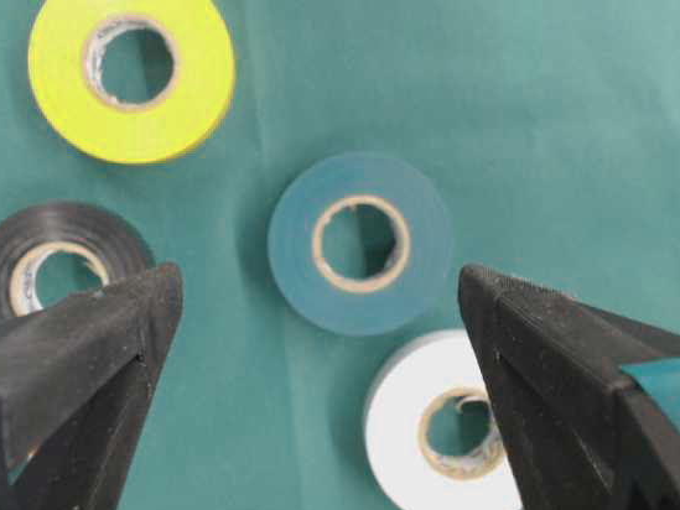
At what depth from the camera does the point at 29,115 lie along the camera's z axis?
31.3cm

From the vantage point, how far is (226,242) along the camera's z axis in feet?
1.06

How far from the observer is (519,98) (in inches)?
12.90

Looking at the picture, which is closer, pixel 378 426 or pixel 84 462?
pixel 84 462

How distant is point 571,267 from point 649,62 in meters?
0.09

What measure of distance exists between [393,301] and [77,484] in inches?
8.06

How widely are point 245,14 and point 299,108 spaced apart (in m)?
0.04

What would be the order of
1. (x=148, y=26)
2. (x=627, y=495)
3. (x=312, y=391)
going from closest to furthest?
(x=627, y=495), (x=148, y=26), (x=312, y=391)

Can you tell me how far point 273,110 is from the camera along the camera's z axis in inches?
12.60

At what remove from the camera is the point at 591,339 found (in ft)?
0.38

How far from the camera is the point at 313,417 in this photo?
329mm

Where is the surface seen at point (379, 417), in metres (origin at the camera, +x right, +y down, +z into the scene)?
(0.016, 0.065, 0.314)

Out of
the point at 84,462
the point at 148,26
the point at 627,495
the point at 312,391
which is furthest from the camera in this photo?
the point at 312,391

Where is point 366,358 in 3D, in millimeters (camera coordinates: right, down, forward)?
(11, 43, 330)

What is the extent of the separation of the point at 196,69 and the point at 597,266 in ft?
0.60

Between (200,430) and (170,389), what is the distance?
0.02 meters

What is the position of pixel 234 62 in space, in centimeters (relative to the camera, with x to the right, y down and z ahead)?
(-4.2, -7.8, 31.6)

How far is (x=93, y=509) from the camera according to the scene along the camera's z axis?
12.1 centimetres

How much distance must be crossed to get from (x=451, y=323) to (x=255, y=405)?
88mm

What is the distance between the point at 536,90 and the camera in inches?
12.91

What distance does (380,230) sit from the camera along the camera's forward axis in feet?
1.07

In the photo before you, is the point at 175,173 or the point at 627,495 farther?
the point at 175,173

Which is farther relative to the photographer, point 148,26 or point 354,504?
point 354,504
